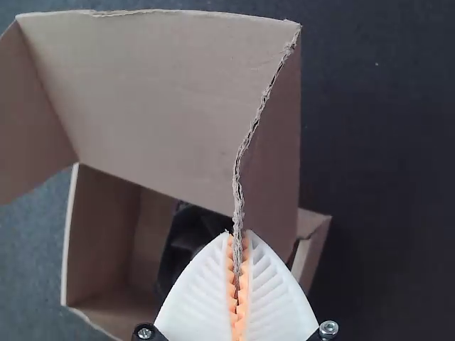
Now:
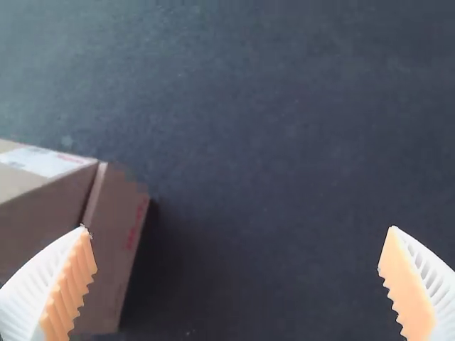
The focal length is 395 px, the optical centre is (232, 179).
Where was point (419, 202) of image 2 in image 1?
out of view
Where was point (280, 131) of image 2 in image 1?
out of view
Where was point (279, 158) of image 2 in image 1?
out of view
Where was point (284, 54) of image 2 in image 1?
out of view
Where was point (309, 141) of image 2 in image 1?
out of view
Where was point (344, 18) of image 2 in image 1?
out of view
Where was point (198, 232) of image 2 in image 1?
[376, 279]
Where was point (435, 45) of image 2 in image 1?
out of view
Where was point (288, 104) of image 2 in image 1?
out of view
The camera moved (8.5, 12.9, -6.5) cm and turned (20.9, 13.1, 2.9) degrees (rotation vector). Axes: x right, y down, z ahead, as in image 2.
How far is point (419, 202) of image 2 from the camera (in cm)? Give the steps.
Match in image 1: out of view, so can't triangulate
Depth ≈ 29.4 cm
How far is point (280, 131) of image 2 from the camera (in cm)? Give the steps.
Match in image 1: out of view, so can't triangulate
Depth ≈ 33.5 cm
